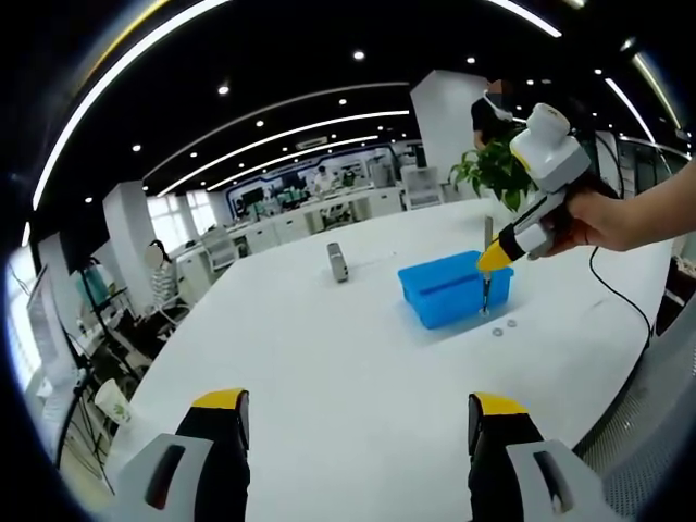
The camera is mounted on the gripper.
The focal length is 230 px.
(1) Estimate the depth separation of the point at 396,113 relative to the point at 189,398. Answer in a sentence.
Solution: The point at 396,113 is more remote from the camera than the point at 189,398 by 149.3 inches.
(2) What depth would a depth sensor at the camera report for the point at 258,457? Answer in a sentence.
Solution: The range from the camera to the point at 258,457 is 7.1 inches.
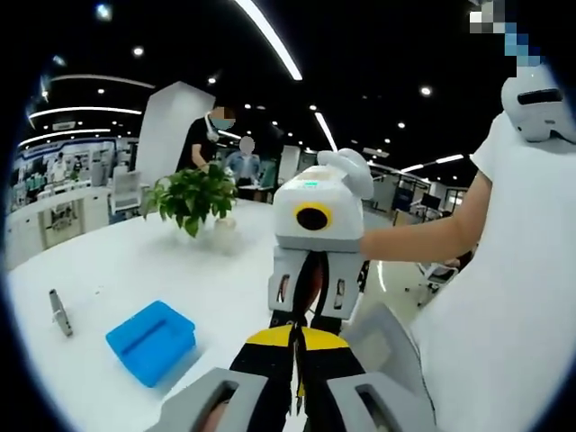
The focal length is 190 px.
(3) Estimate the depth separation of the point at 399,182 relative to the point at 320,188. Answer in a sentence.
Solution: The point at 399,182 is more remote from the camera than the point at 320,188 by 181.0 inches.
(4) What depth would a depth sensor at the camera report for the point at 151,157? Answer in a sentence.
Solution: The range from the camera to the point at 151,157 is 89.1 inches.
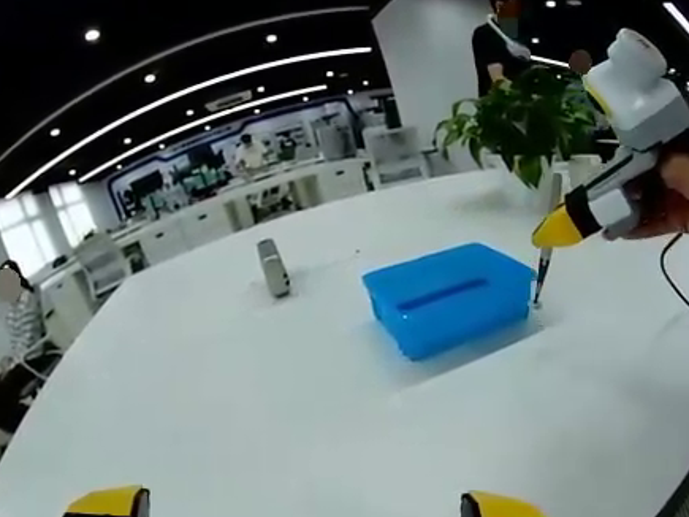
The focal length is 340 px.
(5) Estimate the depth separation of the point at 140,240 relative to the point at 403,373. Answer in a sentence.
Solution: The point at 140,240 is more remote from the camera than the point at 403,373 by 84.2 inches.
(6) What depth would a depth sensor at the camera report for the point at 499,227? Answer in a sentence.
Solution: The range from the camera to the point at 499,227 is 24.2 inches.
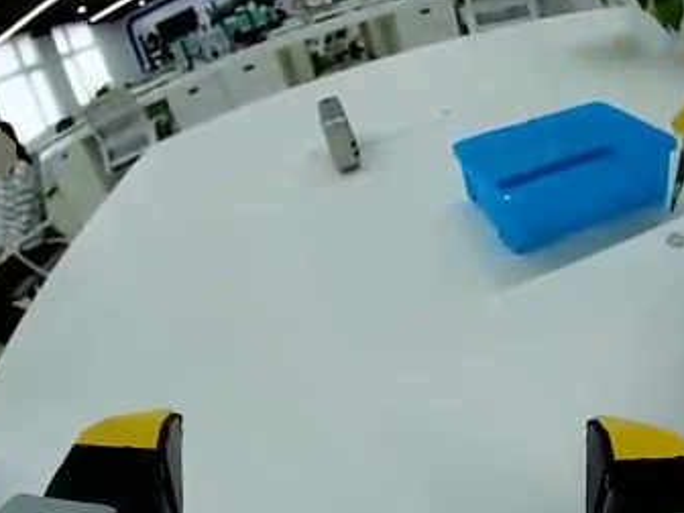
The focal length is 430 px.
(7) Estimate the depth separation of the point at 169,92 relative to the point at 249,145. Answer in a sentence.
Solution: The point at 169,92 is more remote from the camera than the point at 249,145 by 69.4 inches.
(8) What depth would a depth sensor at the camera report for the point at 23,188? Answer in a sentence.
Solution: The range from the camera to the point at 23,188 is 65.5 inches.
